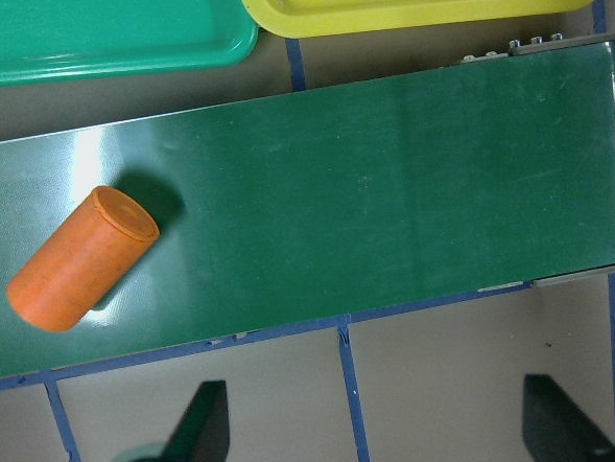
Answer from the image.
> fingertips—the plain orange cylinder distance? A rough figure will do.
approximately 19 cm
